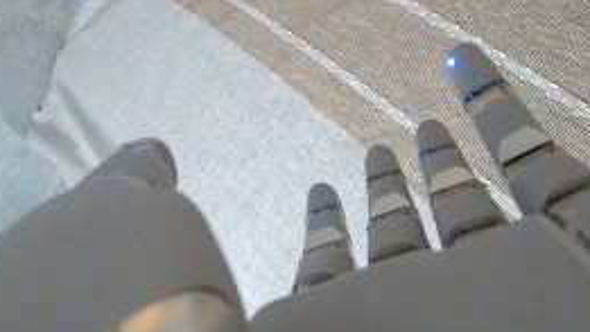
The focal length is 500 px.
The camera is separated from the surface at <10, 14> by 1024 millimeters.
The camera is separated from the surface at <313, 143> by 662 millimeters.
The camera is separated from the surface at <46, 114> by 1140 millimeters.
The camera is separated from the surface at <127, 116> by 930 millimeters.
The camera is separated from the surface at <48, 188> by 1333 millimeters.
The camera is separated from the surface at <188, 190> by 809 millimeters.
